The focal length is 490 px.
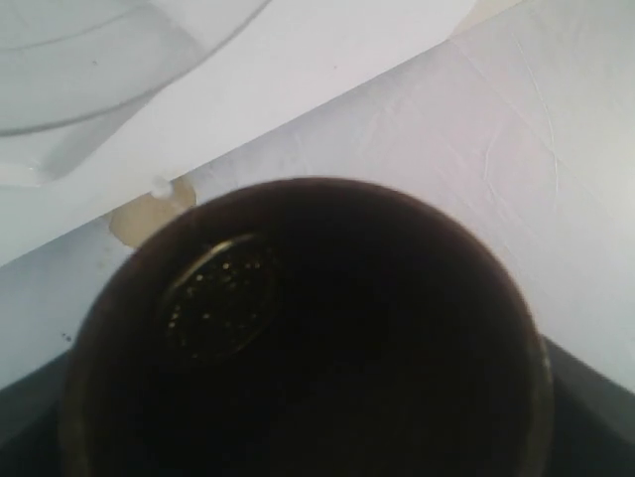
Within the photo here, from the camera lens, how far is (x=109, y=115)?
1.203 feet

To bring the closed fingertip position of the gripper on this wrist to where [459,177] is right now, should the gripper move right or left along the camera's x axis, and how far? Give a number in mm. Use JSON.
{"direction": "right", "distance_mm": 256}

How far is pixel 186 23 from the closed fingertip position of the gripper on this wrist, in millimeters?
283

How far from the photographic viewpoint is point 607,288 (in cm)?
83.4

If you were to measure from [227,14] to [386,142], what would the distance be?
0.533 metres

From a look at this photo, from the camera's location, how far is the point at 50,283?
1.799 feet

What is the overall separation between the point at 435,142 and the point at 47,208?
25.93 inches

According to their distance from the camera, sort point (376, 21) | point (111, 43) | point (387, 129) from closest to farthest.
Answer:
point (111, 43)
point (376, 21)
point (387, 129)

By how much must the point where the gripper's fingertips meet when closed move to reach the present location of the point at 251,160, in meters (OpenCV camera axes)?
(-0.097, -0.117, 0.599)

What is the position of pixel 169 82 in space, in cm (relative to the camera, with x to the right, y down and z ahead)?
(-11.4, -10.4, 38.1)

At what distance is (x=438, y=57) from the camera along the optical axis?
98.1cm

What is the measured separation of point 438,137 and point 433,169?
72 millimetres

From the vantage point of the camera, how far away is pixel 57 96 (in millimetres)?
312

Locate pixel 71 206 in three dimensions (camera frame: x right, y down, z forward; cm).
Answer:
(-22.2, -1.0, 44.7)

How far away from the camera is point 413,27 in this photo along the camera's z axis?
61.7cm

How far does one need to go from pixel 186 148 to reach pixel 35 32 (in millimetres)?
240

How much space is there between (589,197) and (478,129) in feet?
0.807

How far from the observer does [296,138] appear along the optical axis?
77.6 centimetres

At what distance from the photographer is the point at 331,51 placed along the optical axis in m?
0.525

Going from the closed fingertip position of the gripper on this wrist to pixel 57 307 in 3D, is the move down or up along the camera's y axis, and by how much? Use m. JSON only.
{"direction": "down", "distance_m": 0.067}

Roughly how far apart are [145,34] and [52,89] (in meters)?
0.067

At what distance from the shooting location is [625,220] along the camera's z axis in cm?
92.0

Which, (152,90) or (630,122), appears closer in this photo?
(152,90)

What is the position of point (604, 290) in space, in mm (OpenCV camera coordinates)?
(486, 124, 832)

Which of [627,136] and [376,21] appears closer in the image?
[376,21]

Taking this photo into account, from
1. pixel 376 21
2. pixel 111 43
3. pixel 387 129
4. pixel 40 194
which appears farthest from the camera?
pixel 387 129

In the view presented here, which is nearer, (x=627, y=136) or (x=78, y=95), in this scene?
(x=78, y=95)
